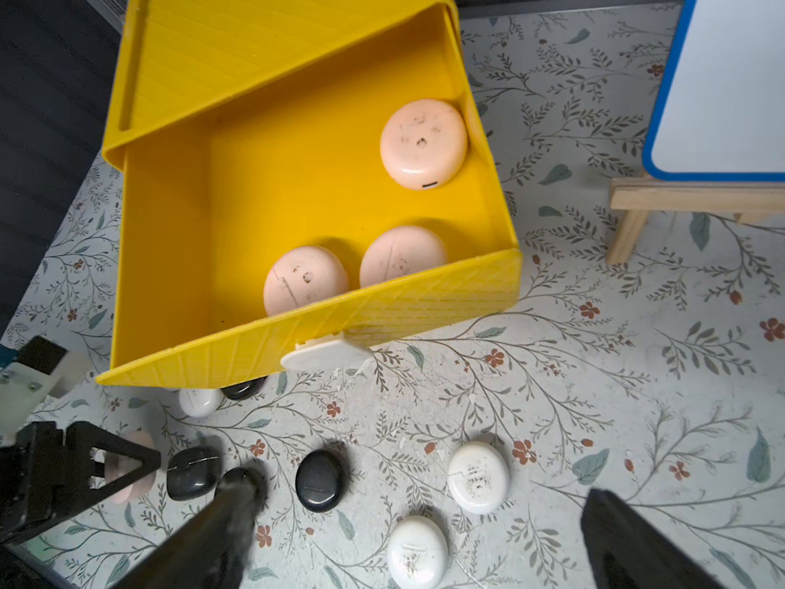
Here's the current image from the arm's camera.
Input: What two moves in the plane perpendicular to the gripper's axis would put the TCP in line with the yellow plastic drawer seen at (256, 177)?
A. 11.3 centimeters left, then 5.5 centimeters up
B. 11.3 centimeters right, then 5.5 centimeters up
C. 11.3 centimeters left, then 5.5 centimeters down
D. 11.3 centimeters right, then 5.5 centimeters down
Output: A
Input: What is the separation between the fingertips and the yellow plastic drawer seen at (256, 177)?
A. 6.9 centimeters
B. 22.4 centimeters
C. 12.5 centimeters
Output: B
